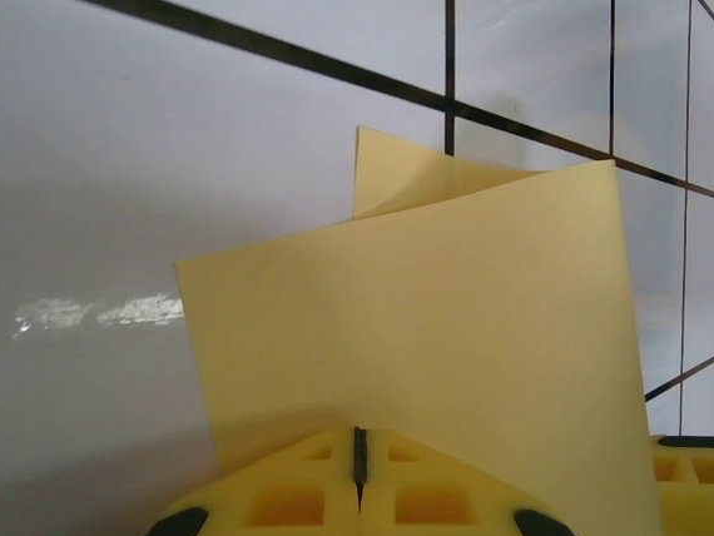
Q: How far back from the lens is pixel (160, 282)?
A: 74 millimeters.
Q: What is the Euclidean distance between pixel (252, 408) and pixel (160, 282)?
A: 27 millimeters.
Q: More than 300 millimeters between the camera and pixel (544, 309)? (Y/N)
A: N.
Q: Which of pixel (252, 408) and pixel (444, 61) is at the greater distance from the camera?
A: Pixel (444, 61).
